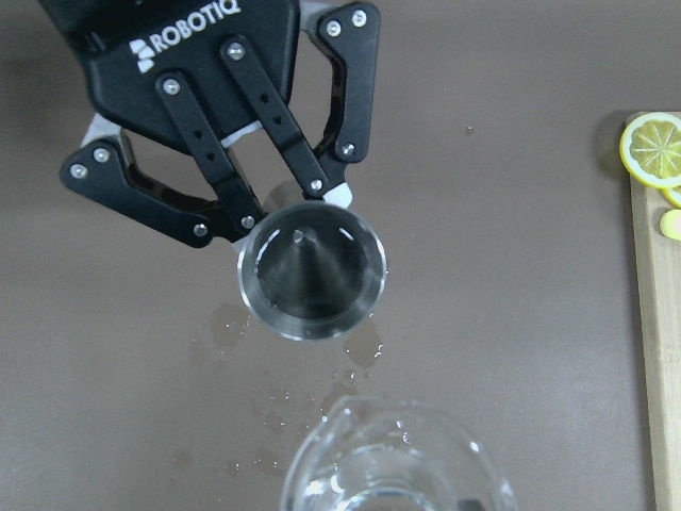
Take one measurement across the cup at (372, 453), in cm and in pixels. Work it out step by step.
Physical size ≈ 14.1 cm
Edges: (297, 453), (486, 453)
Size in the image = 486 - 297 = 189 px
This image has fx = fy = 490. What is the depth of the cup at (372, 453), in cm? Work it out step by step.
Depth = focal length × physical size / size in the image = 490 × 14.1 / 189 = 36.6 cm
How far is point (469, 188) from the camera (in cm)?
37.8
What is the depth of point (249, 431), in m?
0.351
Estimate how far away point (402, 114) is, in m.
0.377
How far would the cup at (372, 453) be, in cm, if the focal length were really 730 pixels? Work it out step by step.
Depth = focal length × physical size / size in the image = 730 × 14.1 / 189 = 54.5 cm
